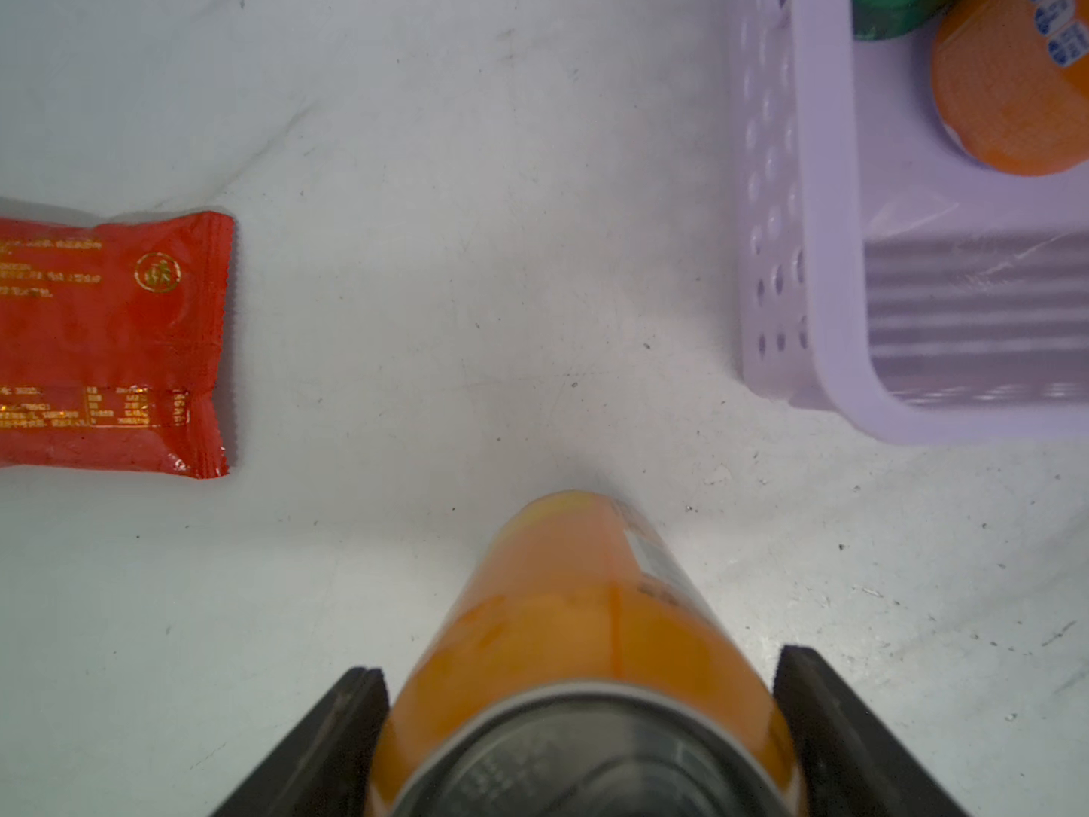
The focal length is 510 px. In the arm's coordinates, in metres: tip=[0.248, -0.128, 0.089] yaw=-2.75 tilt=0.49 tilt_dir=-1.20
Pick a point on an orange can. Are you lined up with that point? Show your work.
Orange can: at (584, 720)
Going straight down, the gripper lands at: (551, 682)
Offset right in the picture ≈ 0.004 m
Offset up in the picture ≈ 0.012 m, ignoring height (the point only appears below the landing spot because of the viewpoint)
Picture right, in the arm's axes = (cos(yaw), sin(yaw)) = (cos(-2.75), sin(-2.75)) = (-0.924, -0.382)
Picture up, in the arm's axes = (-sin(yaw), cos(yaw)) = (0.382, -0.924)
Move = offset right * picture right + offset up * picture up = 0.004 * (-0.924, -0.382) + 0.012 * (0.382, -0.924) = (0.001, -0.013) m
New position = tip + move = (0.248, -0.128) + (0.001, -0.013) = (0.249, -0.141) m
Distance to move = sqrt(0.001^2 + (-0.013)^2) = 0.013 m
Lined up (within 0.02 m)? 0.013 < 0.02, so yes
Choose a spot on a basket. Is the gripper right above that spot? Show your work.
Basket: at (965, 303)
Going straight down, the gripper lands at: (551, 682)
Offset right in the picture ≈ 0.139 m
Offset up in the picture ≈ 0.081 m
Picture right, in the arm's axes = (cos(yaw), sin(yaw)) = (cos(-2.75), sin(-2.75)) = (-0.924, -0.382)
Picture up, in the arm's axes = (-sin(yaw), cos(yaw)) = (0.382, -0.924)
Move = offset right * picture right + offset up * picture up = 0.139 * (-0.924, -0.382) + 0.081 * (0.382, -0.924) = (-0.097, -0.128) m
New position = tip + move = (0.248, -0.128) + (-0.097, -0.128) = (0.151, -0.256) m
Distance to move = sqrt((-0.097)^2 + (-0.128)^2) = 0.161 m
Lined up (within 0.02 m)? 0.161 >= 0.02, so no
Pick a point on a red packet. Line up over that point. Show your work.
Red packet: at (72, 321)
Going straight down, the gripper lands at: (551, 682)
Offset right in the picture ≈ -0.147 m
Offset up in the picture ≈ 0.075 m
Picture right, in the arm's axes = (cos(yaw), sin(yaw)) = (cos(-2.75), sin(-2.75)) = (-0.924, -0.382)
Picture up, in the arm's axes = (-sin(yaw), cos(yaw)) = (0.382, -0.924)
Move = offset right * picture right + offset up * picture up = -0.147 * (-0.924, -0.382) + 0.075 * (0.382, -0.924) = (0.164, -0.013) m
New position = tip + move = (0.248, -0.128) + (0.164, -0.013) = (0.412, -0.141) m
Distance to move = sqrt(0.164^2 + (-0.013)^2) = 0.165 m
Lined up already (within 0.02 m)? 0.165 >= 0.02, so no
